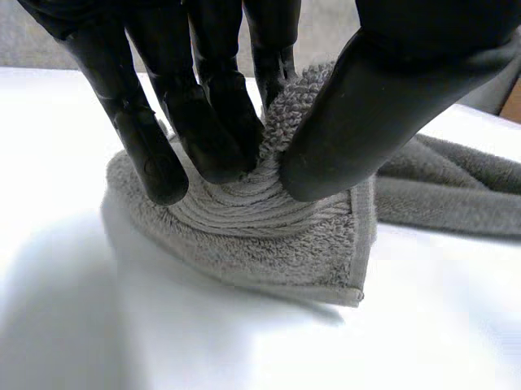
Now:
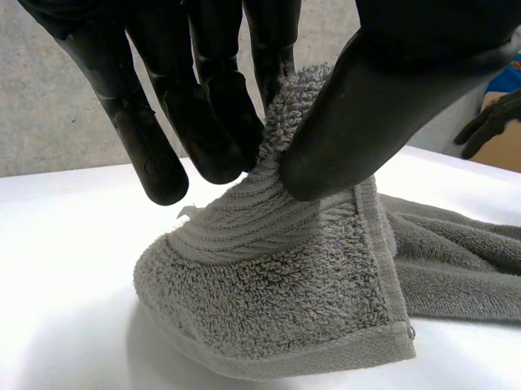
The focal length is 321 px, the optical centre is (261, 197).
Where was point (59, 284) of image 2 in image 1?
[58, 172]
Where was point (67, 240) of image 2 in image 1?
[69, 133]
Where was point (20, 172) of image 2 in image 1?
[19, 64]
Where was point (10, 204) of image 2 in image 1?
[6, 92]
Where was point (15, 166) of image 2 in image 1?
[13, 55]
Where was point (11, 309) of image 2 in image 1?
[4, 188]
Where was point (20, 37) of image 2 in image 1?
out of view
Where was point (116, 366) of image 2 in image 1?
[120, 256]
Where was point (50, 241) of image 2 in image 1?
[50, 131]
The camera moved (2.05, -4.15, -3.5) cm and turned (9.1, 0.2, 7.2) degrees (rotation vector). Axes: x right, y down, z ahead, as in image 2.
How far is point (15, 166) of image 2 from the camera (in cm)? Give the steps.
Match in image 1: (13, 55)
Lens distortion: small
Corrected for the turn = (13, 55) rotated by (-9.1, -0.2, -7.2) degrees = (11, 142)
Parallax in y = 142 − 166 = -24 px
Pixels from centre = 142 − 197 = -55 px
Depth = (focal length × move down − pixels from centre × move ahead) ÷ parallax = (321 × (-4.15) − (-55) × (-3.5)) ÷ (-24) = (-1332.15 − 192.5) ÷ (-24) = -1524.65 ÷ (-24) = 63.5 cm
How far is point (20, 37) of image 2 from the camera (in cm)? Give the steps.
Match in image 1: out of view, so can't triangulate
Depth ≈ 56.2 cm
